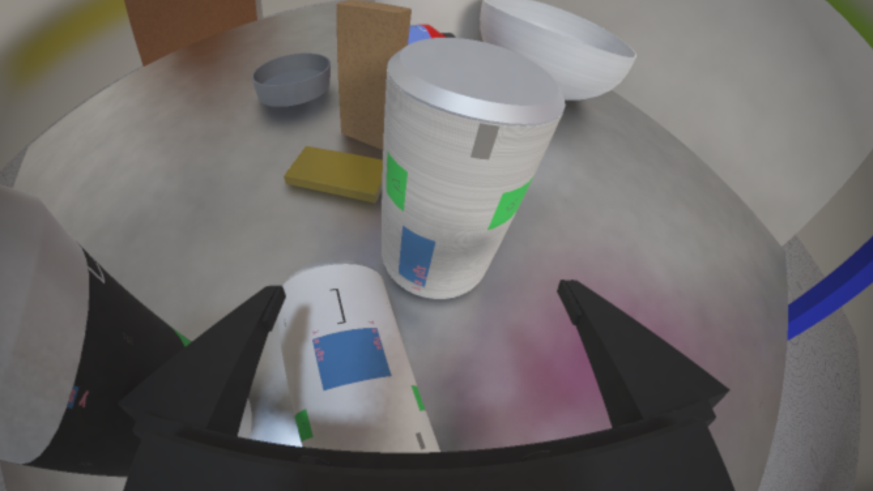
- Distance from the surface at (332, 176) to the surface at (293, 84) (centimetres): 13.0 centimeters
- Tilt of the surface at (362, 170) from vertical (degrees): 90 deg
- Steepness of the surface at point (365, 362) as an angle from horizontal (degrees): 18 deg
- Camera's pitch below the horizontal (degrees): 54 deg
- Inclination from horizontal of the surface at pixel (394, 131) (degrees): 90 deg
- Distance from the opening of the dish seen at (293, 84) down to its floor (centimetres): 2.0 centimeters
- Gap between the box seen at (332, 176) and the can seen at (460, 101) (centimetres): 2.2 centimeters
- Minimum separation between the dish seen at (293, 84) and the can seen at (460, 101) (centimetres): 17.9 centimeters
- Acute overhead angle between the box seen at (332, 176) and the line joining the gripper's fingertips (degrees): 14 deg
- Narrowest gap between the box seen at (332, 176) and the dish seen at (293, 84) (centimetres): 8.5 centimeters
